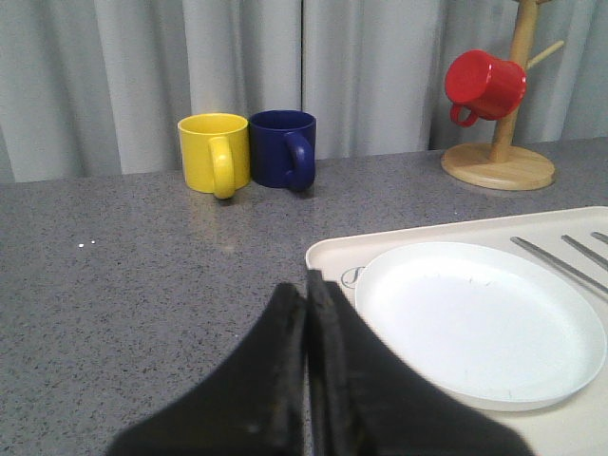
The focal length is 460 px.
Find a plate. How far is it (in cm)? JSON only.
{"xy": [486, 323], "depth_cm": 37.8}
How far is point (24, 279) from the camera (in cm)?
43.4
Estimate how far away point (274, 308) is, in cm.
10.0
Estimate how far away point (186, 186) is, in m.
0.611
